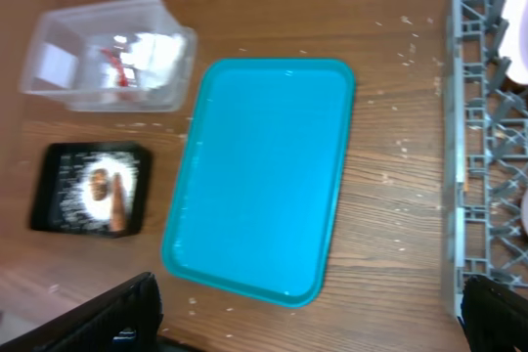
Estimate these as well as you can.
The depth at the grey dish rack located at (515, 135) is 42 cm.
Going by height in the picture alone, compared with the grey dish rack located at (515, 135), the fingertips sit lower.
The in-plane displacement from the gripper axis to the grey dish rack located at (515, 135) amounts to 27 cm to the right and 6 cm down.
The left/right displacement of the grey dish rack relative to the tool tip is 27 cm to the right.
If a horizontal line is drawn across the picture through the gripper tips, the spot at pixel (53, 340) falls below it.
